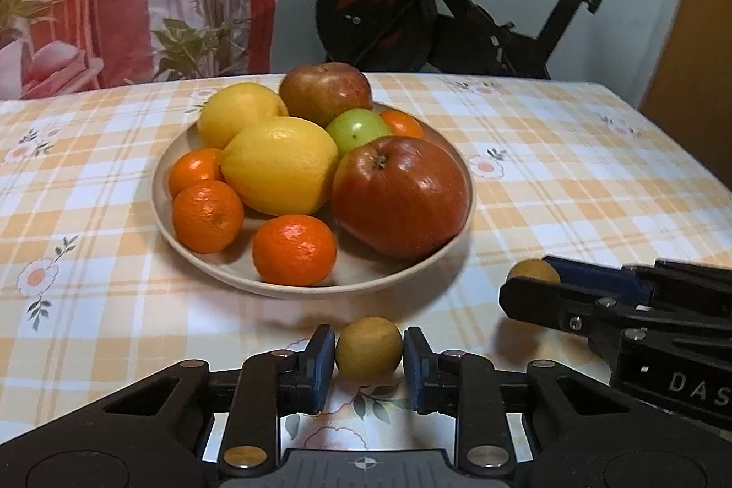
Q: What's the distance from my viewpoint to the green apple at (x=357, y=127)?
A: That's 238 millimeters.
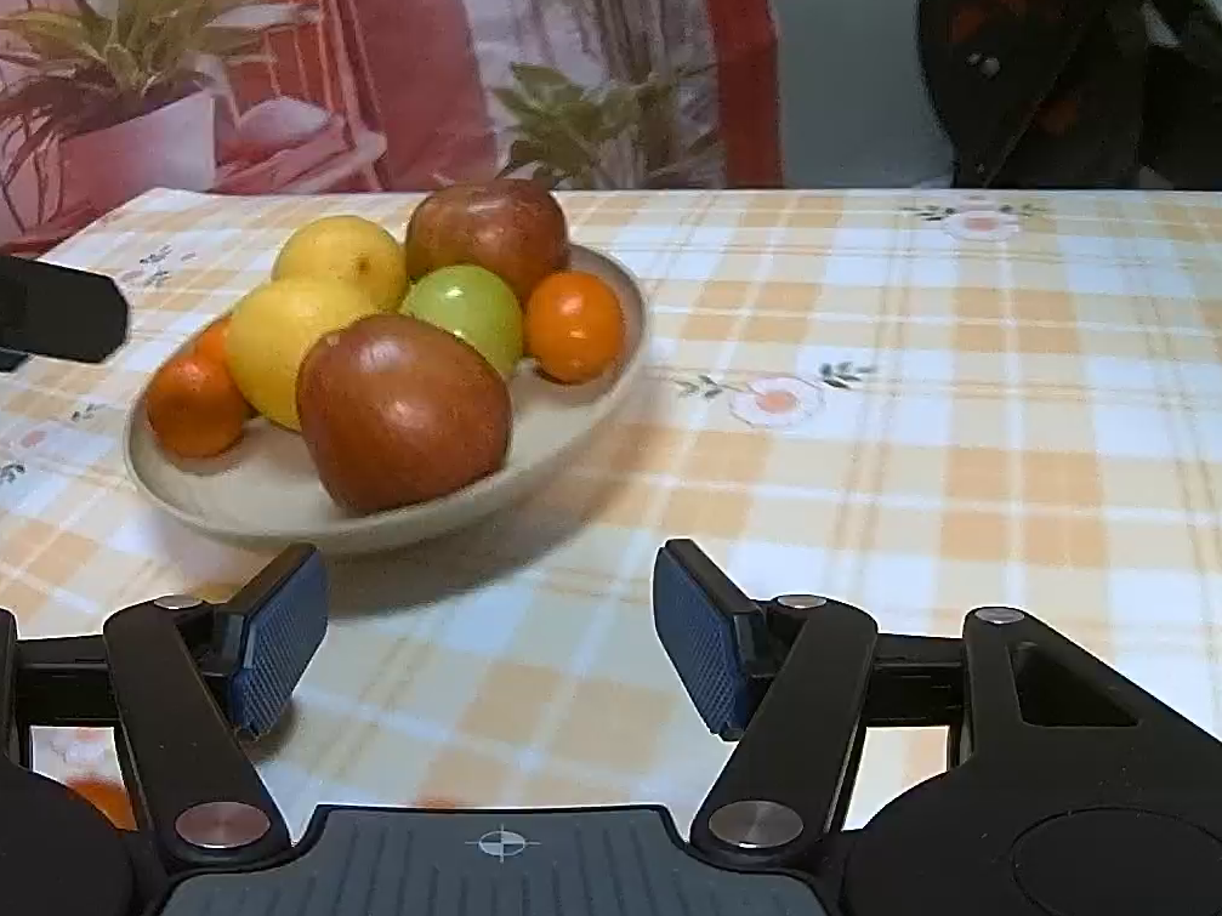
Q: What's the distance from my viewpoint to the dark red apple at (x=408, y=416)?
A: That's 242 millimeters.
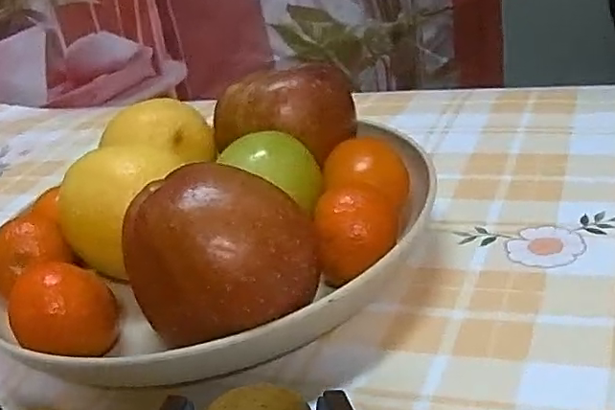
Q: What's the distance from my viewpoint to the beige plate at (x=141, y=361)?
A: That's 208 millimeters.
